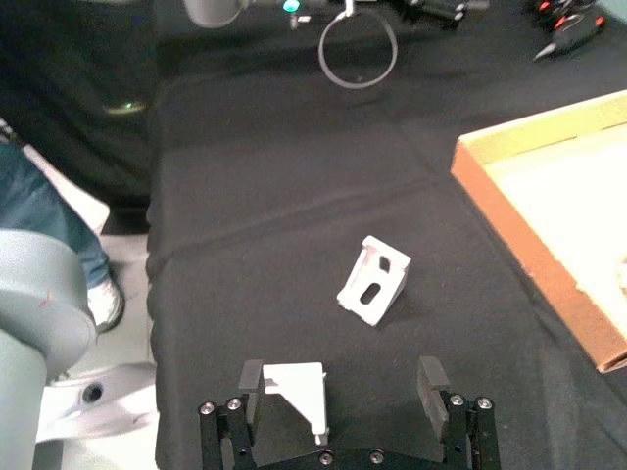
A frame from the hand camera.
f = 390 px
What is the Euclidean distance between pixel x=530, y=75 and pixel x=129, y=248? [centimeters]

Approx. 103.0 centimeters.

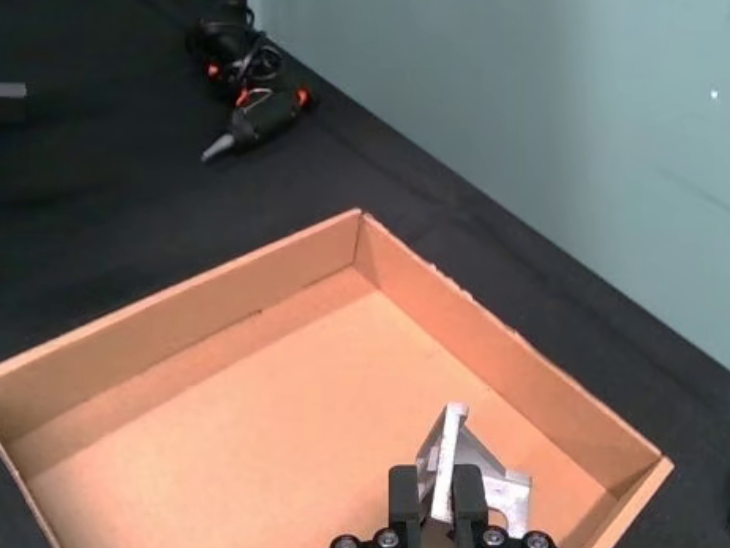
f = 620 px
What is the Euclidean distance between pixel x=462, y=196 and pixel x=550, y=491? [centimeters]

Approx. 22.0 centimeters.

